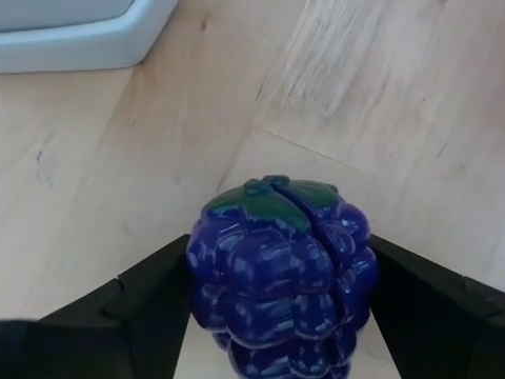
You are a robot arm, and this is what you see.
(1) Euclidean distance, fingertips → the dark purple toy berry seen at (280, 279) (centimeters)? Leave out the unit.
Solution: 3.7
